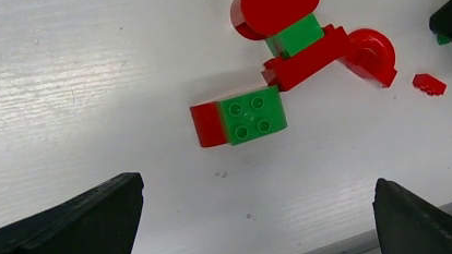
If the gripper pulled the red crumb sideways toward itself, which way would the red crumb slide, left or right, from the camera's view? Left
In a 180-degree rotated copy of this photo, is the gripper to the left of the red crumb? No
